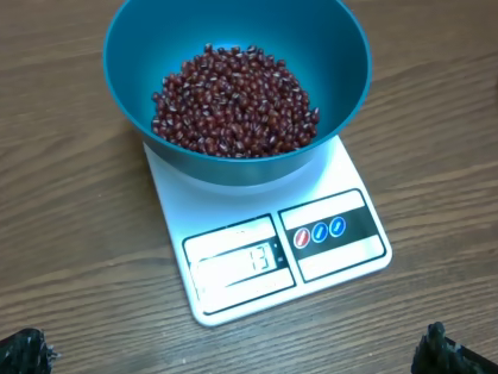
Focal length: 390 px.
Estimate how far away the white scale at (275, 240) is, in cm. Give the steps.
True span ≈ 15.1 cm
Opposite edges: (171, 238), (360, 178)
Span in pixels = √((360 − 171)² + (238 − 178)²) = 198 px
Distance from the camera = focal length × true span / span in pixels = 390 × 15.1 / 198 = 29.7 cm
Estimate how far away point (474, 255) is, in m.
0.301
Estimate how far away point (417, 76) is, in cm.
37.7
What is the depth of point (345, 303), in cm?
28.1
